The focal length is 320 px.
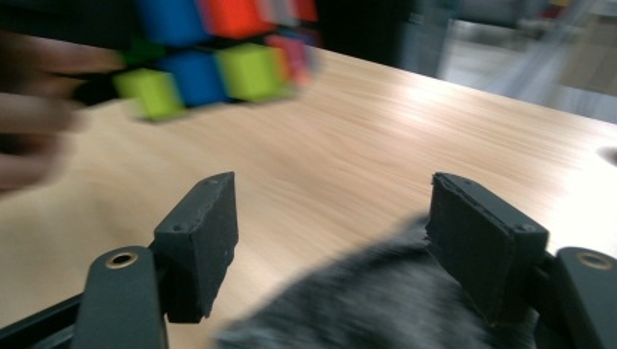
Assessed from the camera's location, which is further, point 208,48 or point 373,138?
point 373,138

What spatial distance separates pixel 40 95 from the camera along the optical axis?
0.149 meters

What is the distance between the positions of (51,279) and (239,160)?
178 millimetres

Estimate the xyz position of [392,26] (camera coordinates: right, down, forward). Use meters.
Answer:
(0.352, -0.615, 1.313)

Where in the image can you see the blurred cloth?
(379, 306)

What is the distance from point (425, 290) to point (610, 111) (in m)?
1.572

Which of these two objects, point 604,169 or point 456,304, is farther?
point 604,169

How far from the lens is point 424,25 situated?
1638 millimetres

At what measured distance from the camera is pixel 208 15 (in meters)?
0.109

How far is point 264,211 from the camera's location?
0.882ft

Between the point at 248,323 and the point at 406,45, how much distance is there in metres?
1.510

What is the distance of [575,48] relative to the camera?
1208mm

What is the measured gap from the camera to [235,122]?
0.397 metres

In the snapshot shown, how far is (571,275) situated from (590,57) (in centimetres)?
158.6

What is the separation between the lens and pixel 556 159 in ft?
1.060

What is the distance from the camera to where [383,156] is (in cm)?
33.2

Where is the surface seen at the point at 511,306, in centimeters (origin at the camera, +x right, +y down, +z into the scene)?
(4.6, 3.0, 7.1)
